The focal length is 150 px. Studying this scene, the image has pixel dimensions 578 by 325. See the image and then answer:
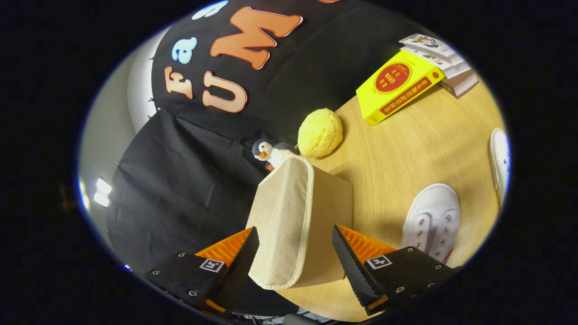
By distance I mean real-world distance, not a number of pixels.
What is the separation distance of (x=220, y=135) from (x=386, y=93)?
3.790 feet

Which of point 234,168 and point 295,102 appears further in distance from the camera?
point 234,168

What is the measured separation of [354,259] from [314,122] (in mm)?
404

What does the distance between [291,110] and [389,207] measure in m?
0.685

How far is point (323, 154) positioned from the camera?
0.463 m

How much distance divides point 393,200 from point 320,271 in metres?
0.187

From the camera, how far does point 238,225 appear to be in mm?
949

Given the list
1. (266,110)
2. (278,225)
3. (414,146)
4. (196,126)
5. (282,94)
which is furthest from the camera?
(196,126)

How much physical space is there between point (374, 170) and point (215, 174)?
3.440 ft

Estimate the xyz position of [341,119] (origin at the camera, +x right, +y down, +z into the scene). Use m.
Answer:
(0.179, -0.209, 0.509)

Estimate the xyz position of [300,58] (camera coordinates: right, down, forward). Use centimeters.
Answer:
(2.5, -50.1, 42.9)

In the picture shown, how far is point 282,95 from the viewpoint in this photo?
641mm

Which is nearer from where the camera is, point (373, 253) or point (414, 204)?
point (373, 253)

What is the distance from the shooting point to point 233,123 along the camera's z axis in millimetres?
912

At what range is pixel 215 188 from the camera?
3.176 ft

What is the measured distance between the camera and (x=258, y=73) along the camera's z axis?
532 mm

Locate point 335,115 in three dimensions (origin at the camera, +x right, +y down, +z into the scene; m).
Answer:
(0.129, -0.188, 0.417)

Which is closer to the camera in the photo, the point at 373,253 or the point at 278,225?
the point at 373,253

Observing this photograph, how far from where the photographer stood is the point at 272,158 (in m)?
0.668

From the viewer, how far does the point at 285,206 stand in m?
0.201

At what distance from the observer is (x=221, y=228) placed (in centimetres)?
87.0

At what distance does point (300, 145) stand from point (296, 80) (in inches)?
14.21

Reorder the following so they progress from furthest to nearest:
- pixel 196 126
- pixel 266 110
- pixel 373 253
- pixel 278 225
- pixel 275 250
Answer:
pixel 196 126 → pixel 266 110 → pixel 278 225 → pixel 275 250 → pixel 373 253
